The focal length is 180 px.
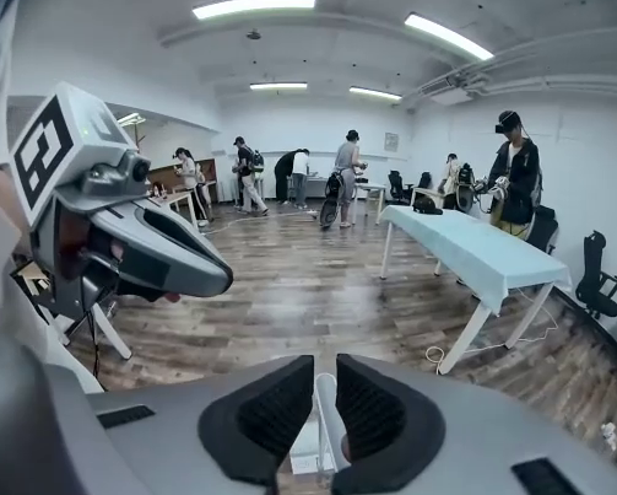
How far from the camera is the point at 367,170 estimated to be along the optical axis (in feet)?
17.09

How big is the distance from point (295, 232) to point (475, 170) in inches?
147.55

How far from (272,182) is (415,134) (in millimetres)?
4477

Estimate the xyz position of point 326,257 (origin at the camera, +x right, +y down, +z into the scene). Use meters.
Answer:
(0.223, 0.119, 2.246)

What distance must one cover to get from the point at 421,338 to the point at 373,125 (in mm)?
5596

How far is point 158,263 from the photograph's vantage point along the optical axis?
10.5 centimetres

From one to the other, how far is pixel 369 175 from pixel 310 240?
3.73m

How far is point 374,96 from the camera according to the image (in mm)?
4199

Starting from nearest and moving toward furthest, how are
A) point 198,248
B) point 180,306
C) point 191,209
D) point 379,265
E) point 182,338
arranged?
point 198,248
point 182,338
point 180,306
point 379,265
point 191,209

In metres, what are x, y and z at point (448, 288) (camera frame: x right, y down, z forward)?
(1.454, 0.403, 1.594)

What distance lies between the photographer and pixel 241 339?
1.16 metres

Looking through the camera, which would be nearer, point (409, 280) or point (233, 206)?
point (409, 280)

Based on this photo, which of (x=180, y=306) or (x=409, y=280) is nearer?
(x=180, y=306)

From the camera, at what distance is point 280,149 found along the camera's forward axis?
495.5 cm

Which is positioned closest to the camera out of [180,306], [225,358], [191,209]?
[225,358]

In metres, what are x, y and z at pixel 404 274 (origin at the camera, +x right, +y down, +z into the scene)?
(1.048, 0.287, 1.860)

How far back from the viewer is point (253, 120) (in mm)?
4607

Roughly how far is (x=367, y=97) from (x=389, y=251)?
5.10 m

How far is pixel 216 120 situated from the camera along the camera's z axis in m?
4.36

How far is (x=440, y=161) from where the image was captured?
12.189 feet

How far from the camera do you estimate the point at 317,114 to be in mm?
4584

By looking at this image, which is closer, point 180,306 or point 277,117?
point 180,306

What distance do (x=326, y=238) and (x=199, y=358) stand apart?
2217 millimetres
